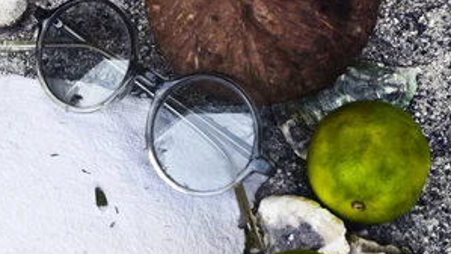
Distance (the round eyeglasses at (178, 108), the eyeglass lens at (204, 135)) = 1.8 centimeters
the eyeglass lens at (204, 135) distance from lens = 64.7 centimeters
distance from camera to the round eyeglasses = 64.7 centimeters
